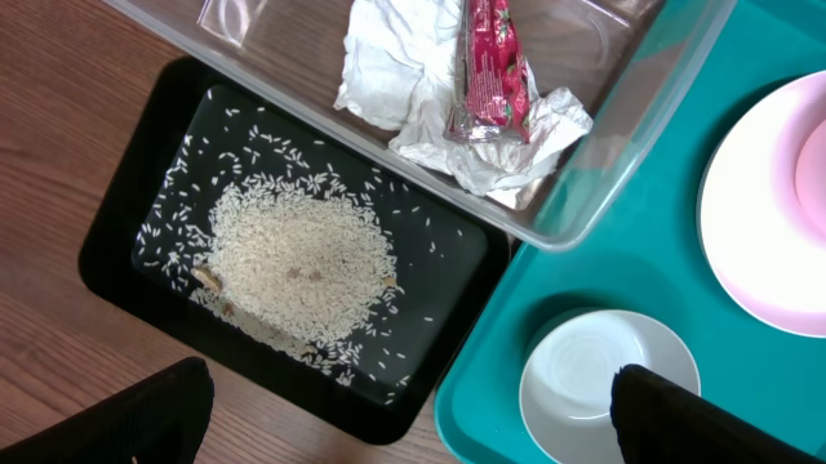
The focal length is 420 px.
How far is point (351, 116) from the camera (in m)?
0.304
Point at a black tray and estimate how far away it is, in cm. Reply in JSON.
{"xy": [377, 423], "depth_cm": 32.8}
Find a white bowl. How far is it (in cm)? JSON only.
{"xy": [609, 339], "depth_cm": 32.2}
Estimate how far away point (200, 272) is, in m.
0.334
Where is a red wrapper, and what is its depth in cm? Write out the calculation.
Location: (492, 102)
Edge pixels: (456, 71), (525, 71)
Span in the image = 525 − 456 = 69 px
Actual span ≈ 4.4 cm
Distance = focal length × actual span / span in the image = 420 × 4.4 / 69 = 26.8 cm
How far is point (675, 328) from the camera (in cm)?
32.1
